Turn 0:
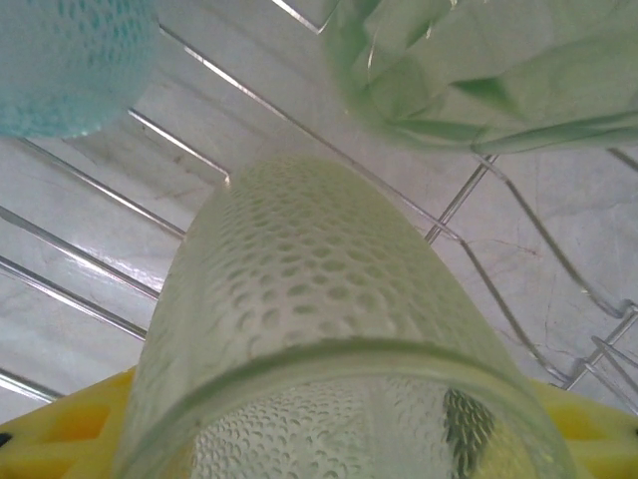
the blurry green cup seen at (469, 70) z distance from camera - 17cm
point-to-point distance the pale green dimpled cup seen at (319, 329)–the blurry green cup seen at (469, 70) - 16cm
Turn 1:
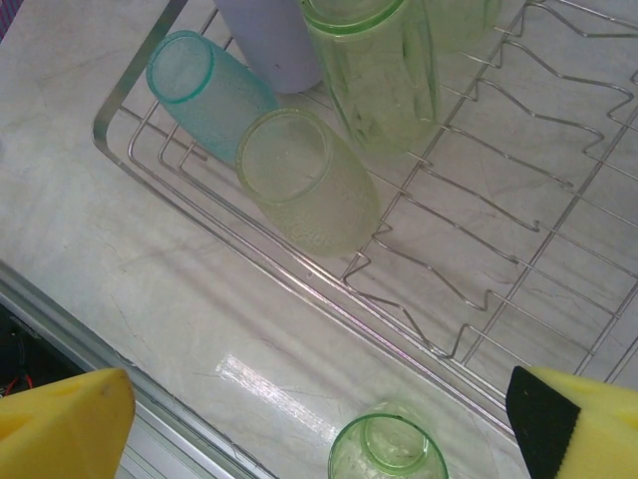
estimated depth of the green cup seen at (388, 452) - 31cm
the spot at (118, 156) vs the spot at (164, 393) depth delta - 6cm
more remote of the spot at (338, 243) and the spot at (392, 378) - The spot at (392, 378)
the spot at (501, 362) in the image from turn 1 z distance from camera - 30cm
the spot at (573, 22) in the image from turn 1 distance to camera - 32cm
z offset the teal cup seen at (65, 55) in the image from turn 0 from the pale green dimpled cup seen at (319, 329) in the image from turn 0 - 5cm
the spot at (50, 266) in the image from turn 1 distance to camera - 43cm
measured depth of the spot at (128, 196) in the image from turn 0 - 17cm
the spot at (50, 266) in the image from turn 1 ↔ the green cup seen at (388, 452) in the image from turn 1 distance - 40cm
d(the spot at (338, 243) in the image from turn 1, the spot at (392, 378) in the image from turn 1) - 14cm
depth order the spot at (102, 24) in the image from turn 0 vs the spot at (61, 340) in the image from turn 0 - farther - The spot at (61, 340) in the image from turn 0
